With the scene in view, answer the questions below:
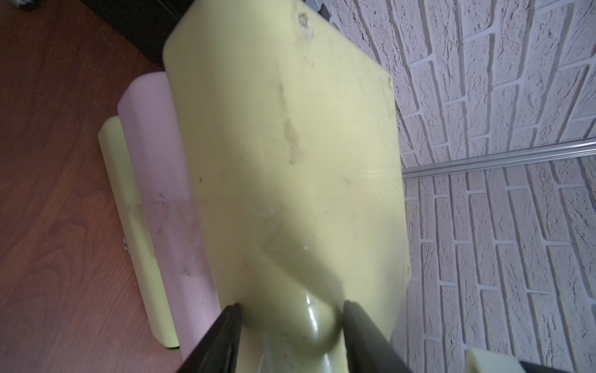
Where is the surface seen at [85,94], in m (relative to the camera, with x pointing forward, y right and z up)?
(0.208, -0.208, 0.089)

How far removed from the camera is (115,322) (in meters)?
0.21

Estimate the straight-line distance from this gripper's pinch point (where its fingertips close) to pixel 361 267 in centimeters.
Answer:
4.4

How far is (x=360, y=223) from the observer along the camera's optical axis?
0.12 metres

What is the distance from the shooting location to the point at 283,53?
7.8 cm

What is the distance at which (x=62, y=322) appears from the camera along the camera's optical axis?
181 mm

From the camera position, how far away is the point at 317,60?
0.09 m

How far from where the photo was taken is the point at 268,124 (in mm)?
77

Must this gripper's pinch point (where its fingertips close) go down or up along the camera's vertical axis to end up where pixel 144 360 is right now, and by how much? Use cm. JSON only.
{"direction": "down", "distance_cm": 11.9}

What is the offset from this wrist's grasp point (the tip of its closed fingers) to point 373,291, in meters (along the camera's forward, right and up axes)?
(0.034, 0.049, -0.009)

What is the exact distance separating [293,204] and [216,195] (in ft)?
0.11

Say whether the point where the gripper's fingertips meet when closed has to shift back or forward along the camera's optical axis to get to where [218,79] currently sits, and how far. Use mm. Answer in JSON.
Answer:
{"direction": "back", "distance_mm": 17}

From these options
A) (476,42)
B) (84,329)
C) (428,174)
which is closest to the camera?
(84,329)

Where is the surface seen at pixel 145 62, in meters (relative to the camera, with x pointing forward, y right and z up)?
(0.252, -0.180, 0.143)

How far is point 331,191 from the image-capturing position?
9.6 cm

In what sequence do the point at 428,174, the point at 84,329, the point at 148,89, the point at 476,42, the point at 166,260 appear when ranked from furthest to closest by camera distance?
the point at 428,174 > the point at 476,42 > the point at 84,329 > the point at 166,260 > the point at 148,89

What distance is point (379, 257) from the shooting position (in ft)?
0.47

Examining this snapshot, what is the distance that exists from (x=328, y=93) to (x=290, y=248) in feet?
0.23

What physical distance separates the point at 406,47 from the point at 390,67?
4.9 cm

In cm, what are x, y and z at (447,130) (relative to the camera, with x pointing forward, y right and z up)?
(59.3, 43.7, 15.8)

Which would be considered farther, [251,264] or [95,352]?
[95,352]

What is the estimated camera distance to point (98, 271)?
202mm

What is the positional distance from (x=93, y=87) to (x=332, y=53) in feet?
0.82

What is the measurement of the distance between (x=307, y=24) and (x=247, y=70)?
37mm

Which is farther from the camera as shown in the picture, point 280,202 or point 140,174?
point 140,174

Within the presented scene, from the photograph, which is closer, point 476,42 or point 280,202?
point 280,202

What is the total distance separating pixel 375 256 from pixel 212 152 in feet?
0.38
